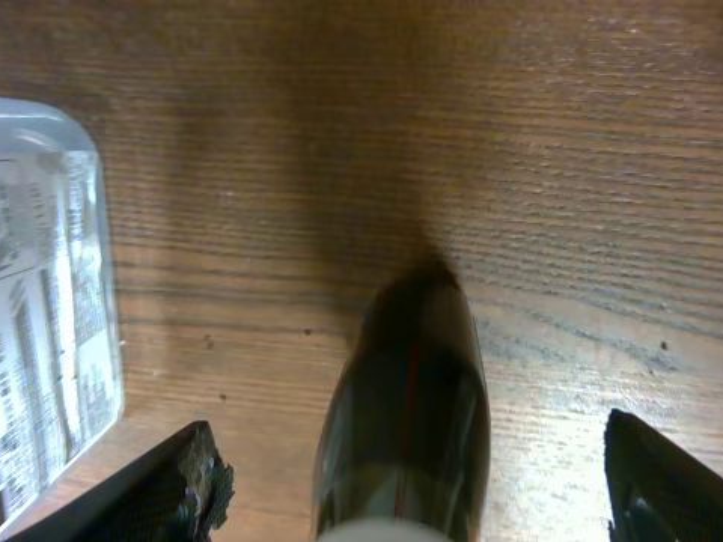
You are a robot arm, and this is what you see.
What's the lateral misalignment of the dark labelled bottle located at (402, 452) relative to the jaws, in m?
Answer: 0.002 right
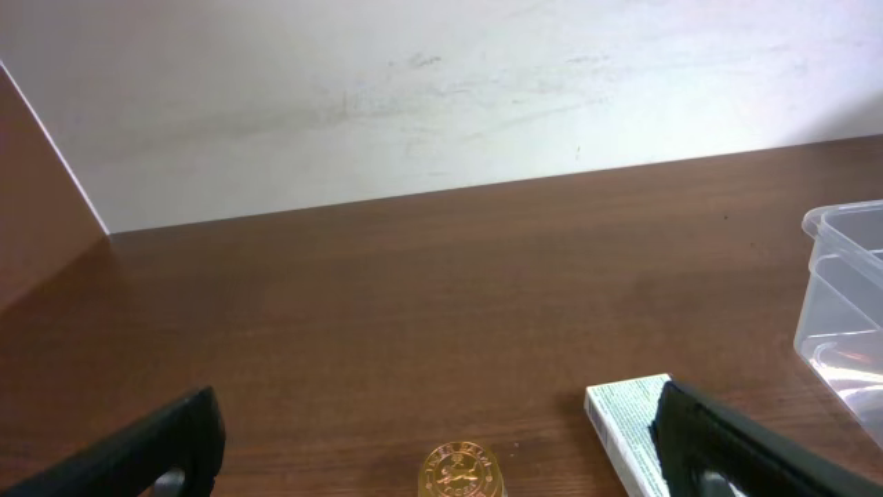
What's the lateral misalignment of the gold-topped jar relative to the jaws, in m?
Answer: 0.009 right
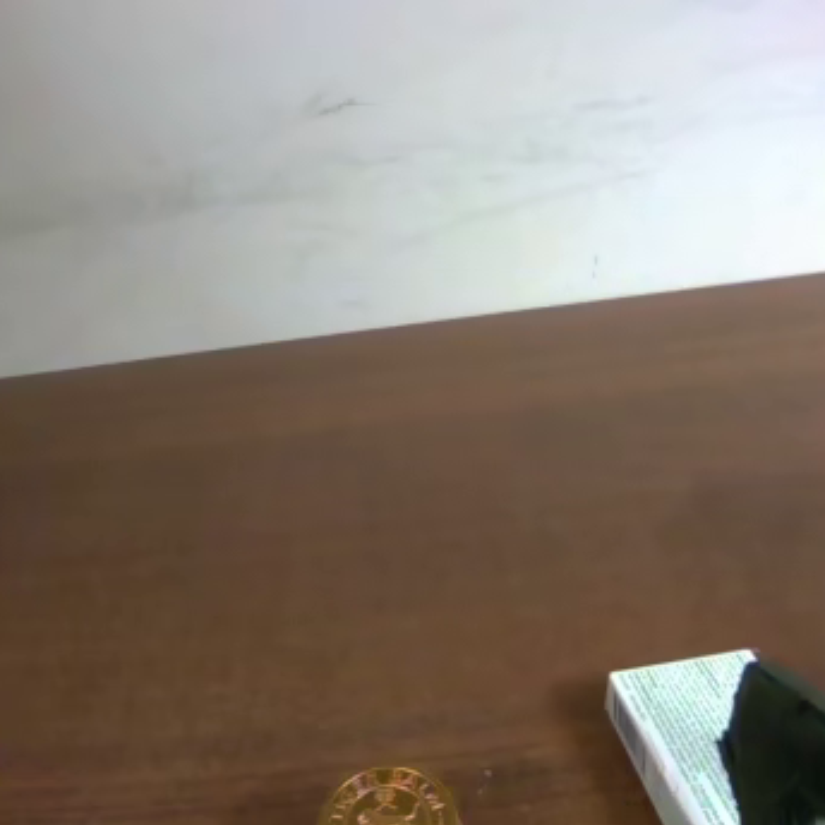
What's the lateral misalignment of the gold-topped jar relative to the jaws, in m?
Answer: 0.009 right
